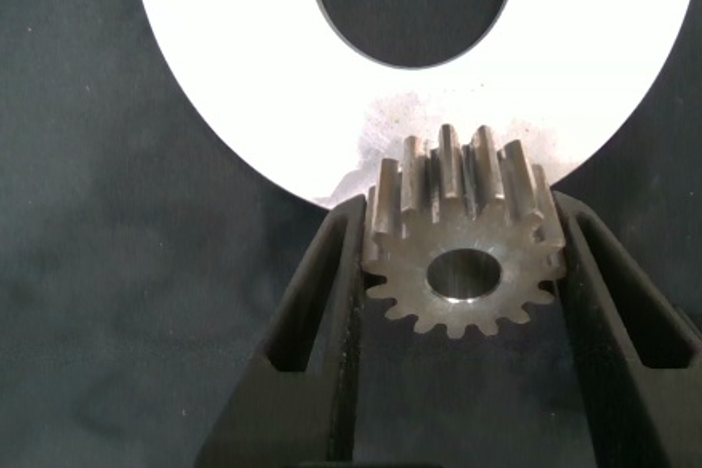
(1) What distance separates the white disc at column 310, row 108 from the larger gear at column 462, row 226? [cm] Tell me briefly.
Solution: Roughly 6.2 centimetres.
(2) Can I get the width of the larger gear at column 462, row 226? [cm] Tell me briefly.
Solution: 3.8 centimetres
(3) which one is more distant the white disc at column 310, row 108 or the larger gear at column 462, row 226
Answer in a sentence.
Solution: The white disc lies farther out.
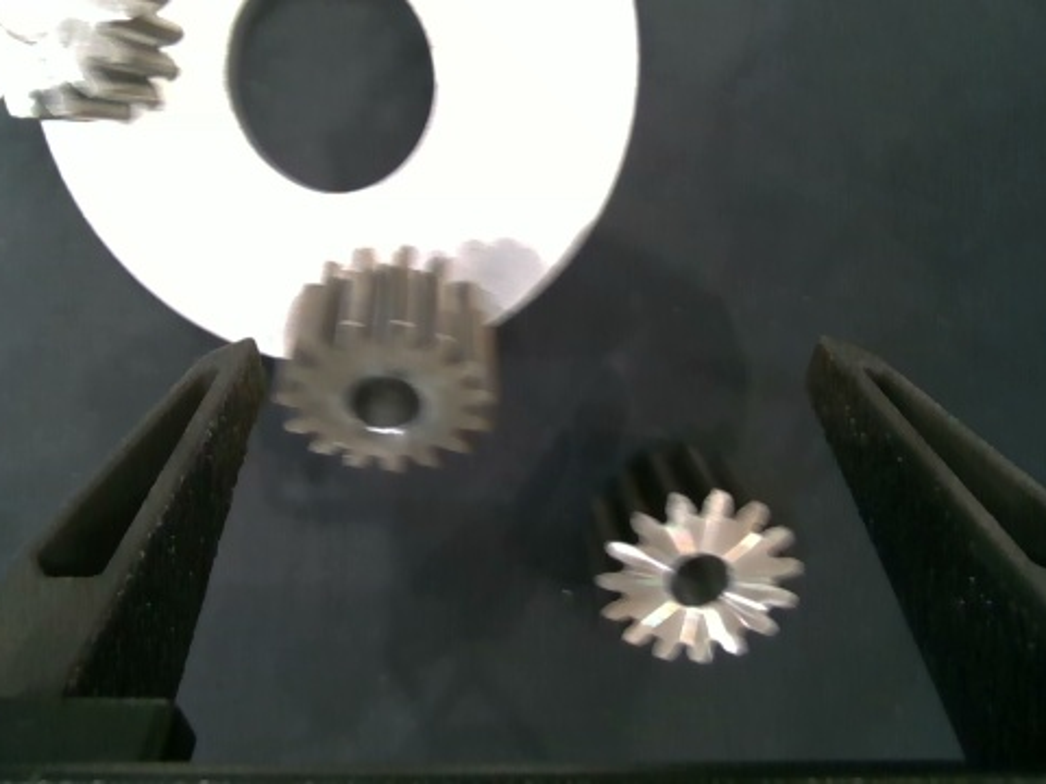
(4) What distance separates the white disc at column 225, row 236 from the smaller gear at column 388, row 377? [cm] Tell me briefly.
Solution: Roughly 6.2 centimetres.
(5) Can I get the width of the smaller gear at column 388, row 377? [cm] Tell me briefly.
Solution: 4.0 centimetres
(6) which one is more distant the smaller gear at column 388, row 377 or the white disc at column 225, row 236
Answer in a sentence.
Solution: The white disc lies farther out.
